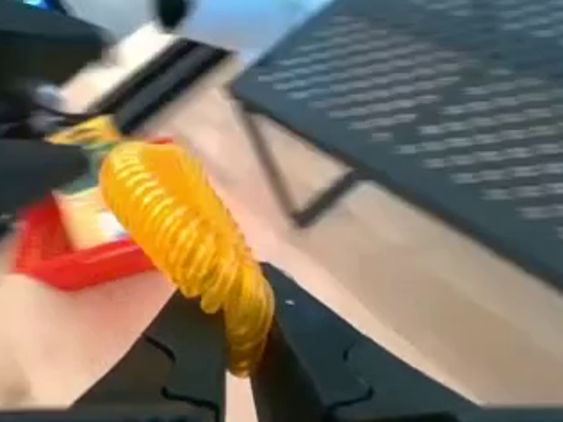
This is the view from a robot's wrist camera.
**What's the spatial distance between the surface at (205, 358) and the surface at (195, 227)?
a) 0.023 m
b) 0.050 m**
a) 0.023 m

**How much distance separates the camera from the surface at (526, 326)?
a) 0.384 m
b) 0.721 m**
a) 0.384 m

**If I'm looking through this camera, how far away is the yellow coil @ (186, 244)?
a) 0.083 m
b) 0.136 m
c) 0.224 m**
a) 0.083 m

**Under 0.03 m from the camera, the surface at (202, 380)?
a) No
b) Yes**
a) No

